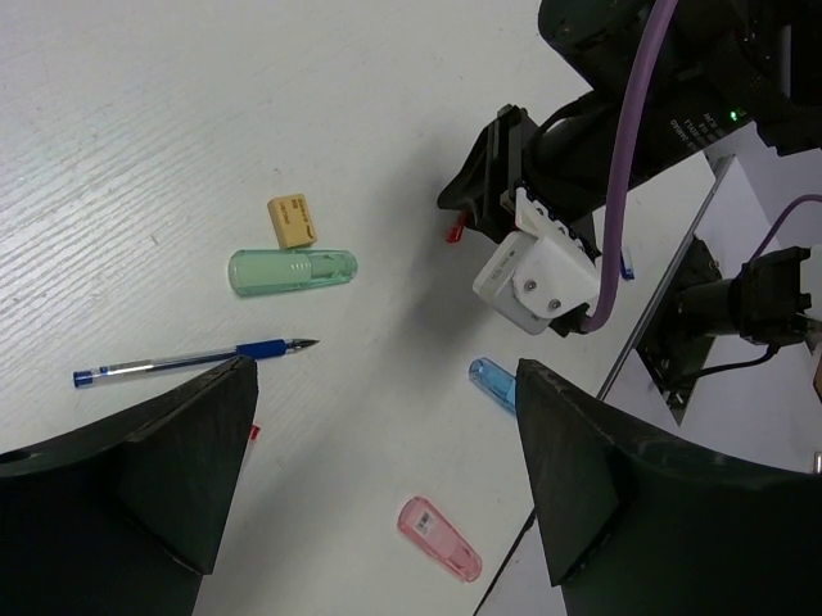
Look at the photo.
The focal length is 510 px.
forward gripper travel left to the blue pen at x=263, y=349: 3.8 in
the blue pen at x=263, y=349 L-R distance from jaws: 3.1 in left
